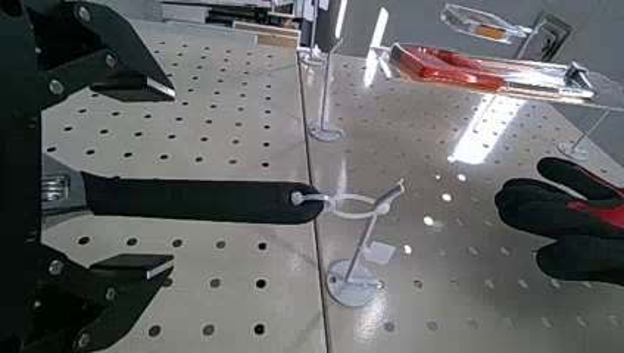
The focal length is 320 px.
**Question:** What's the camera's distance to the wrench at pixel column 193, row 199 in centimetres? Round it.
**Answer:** 13 centimetres

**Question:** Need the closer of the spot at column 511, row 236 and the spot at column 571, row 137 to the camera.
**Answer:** the spot at column 511, row 236

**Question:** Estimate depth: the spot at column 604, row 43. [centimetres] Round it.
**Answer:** 131 centimetres

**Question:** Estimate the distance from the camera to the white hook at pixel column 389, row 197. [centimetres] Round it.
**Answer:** 15 centimetres

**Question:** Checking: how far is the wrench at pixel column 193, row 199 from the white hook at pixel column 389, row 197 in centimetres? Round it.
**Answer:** 9 centimetres

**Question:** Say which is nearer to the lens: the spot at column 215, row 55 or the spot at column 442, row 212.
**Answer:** the spot at column 442, row 212

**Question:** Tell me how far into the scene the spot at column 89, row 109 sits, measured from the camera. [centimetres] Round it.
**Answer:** 30 centimetres

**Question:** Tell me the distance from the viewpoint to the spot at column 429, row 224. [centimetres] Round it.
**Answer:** 27 centimetres

